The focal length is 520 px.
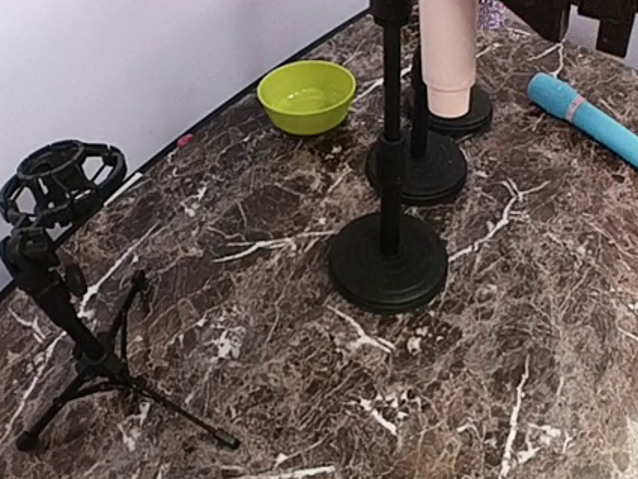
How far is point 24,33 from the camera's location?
418 mm

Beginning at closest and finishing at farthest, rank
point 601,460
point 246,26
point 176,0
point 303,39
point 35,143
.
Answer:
point 601,460, point 35,143, point 176,0, point 246,26, point 303,39

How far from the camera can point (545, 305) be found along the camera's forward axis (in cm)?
43.3

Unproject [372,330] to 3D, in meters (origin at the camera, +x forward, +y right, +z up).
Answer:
(0.432, 0.045, -0.077)

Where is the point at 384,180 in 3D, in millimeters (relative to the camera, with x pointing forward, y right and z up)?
(405, 51, 47)

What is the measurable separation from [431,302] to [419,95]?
0.192 meters

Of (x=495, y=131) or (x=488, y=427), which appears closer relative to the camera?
(x=488, y=427)

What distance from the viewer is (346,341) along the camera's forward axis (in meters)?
0.427

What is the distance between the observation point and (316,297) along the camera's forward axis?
458 mm

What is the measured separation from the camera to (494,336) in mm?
417

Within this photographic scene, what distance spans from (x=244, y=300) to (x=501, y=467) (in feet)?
0.863

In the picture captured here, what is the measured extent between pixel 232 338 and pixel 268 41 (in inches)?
17.68

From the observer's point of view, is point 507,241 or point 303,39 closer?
point 507,241

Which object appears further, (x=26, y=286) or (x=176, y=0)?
(x=176, y=0)

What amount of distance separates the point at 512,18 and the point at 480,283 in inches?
21.98

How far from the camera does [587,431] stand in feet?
1.159

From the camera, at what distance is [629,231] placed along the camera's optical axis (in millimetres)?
478

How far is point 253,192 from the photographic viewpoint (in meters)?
0.549

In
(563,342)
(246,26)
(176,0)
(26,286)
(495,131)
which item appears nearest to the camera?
(26,286)

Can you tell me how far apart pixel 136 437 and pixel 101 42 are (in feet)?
1.299

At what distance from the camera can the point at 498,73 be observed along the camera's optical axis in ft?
2.201

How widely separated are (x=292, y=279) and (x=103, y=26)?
0.335 meters

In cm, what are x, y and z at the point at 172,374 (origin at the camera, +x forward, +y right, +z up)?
(41.9, -12.6, -11.3)
